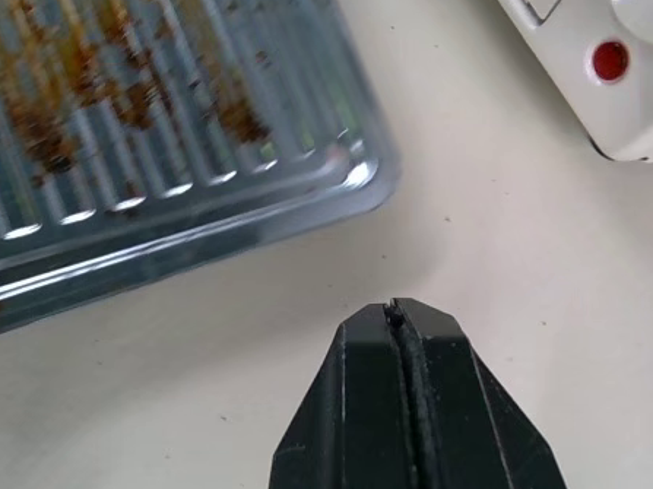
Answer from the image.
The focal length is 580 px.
> Please report the distance between the lens and pixel (136, 434). I need it in metres.
About 0.148 metres from the camera.
> How much larger is the depth of pixel (609, 15) than that of pixel (443, 460) (metres)?
Pixel (609, 15) sits 0.113 metres further back.
> Camera-to-pixel (123, 434) range (metres)?
Its depth is about 0.147 metres.
> So how far away from us is pixel (482, 208) in this picture (metres)?
Approximately 0.203 metres.
